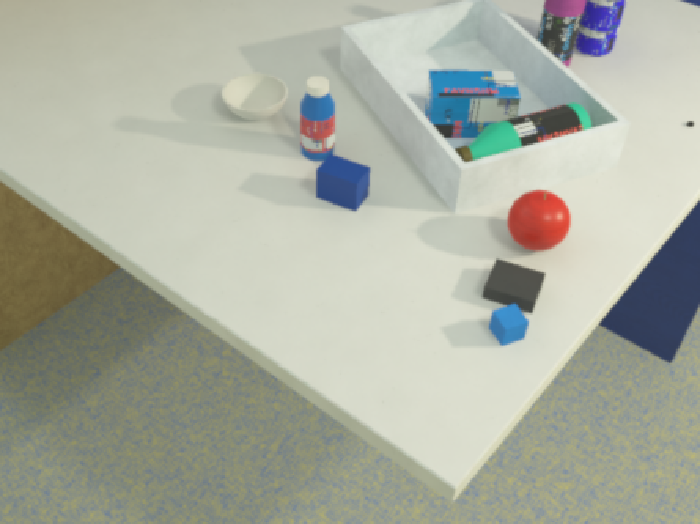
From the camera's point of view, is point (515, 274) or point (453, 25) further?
point (453, 25)

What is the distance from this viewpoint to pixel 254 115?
1.217 meters

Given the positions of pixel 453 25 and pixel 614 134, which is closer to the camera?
pixel 614 134

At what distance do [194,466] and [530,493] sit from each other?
0.724 metres

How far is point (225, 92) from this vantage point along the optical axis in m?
1.248

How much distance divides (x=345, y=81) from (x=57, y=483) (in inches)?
42.09

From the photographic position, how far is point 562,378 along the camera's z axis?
1.997 meters

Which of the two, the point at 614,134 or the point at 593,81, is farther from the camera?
the point at 593,81

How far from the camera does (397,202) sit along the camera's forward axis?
1126 millimetres

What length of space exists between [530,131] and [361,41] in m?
0.309

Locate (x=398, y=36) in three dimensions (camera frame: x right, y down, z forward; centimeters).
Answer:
(7.8, -36.2, 134.7)

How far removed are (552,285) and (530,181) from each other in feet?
0.573

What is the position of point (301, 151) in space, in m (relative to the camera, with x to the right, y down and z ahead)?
(-0.070, -0.158, 1.195)

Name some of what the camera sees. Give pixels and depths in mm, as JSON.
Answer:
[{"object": "block", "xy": [342, 183], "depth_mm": 1087}, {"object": "jar", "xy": [603, 11], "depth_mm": 1334}, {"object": "bottle", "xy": [562, 14], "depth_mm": 1296}, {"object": "box", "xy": [513, 285], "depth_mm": 994}]

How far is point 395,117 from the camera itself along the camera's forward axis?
3.949 ft

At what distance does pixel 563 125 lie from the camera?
114.8 cm

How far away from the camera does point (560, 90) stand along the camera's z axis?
1245mm

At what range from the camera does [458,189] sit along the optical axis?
108.2cm
